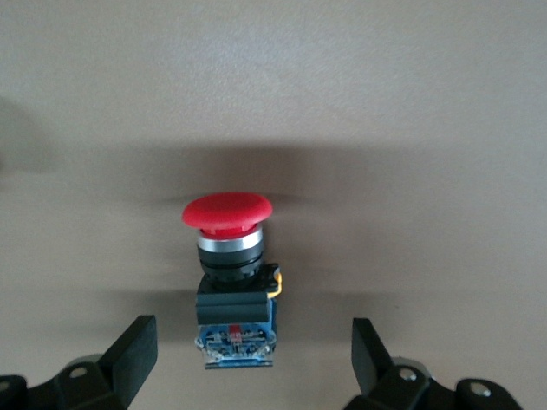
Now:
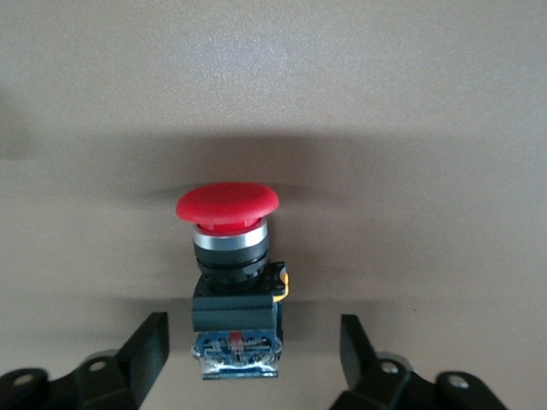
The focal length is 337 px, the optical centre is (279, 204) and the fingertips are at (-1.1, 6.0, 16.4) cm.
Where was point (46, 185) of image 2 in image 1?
[65, 195]
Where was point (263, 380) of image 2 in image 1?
[259, 369]
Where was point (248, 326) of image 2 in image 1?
[246, 320]
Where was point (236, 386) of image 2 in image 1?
[235, 374]
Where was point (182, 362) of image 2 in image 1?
[187, 353]
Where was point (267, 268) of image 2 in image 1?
[262, 268]
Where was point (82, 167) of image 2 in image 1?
[97, 179]
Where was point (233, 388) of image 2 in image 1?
[233, 377]
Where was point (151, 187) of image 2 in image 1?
[159, 197]
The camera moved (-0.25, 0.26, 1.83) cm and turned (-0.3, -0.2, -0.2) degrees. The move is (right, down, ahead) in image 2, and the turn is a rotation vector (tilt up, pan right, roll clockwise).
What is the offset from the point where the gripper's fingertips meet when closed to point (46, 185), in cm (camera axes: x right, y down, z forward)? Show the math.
Same point in image 1: (65, 195)
Lens distortion: small
Corrected for the turn = (65, 195) rotated by (0.3, 0.2, 0.2) degrees = (67, 193)
Disparity in x = 67 - 46 = 21 px
Pixels from centre = 67 - 279 = -212 px
Depth = (focal length · move right - pixels from centre · move ahead) / disparity = (337 · (-0.25) - (-212) · 1.83) / 21 = (-84.25 - (-387.96)) / 21 = 303.71 / 21 = 14.5 cm
Right of the camera ≈ -10.2 cm
Down from the camera ≈ -0.8 cm
Offset = (right, down, depth) - fingertips = (-10.2, -0.8, 14.5) - (-1.1, 6.0, 16.4) = (-9.1, -6.8, -1.9) cm
If I closed now, would that point be between the fingertips? no
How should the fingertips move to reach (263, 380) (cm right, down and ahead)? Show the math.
Same point in image 1: (259, 369)
Lens distortion: small, but there's too little parallax to triangulate reliably
Depth by eye ≈ 17.3 cm
Right of the camera ≈ -0.9 cm
Down from the camera ≈ 9.2 cm
Offset = (right, down, depth) - fingertips = (-0.9, 9.2, 17.3) - (-1.1, 6.0, 16.4) = (0.2, 3.2, 0.9) cm
If I closed now, would that point be between the fingertips? no
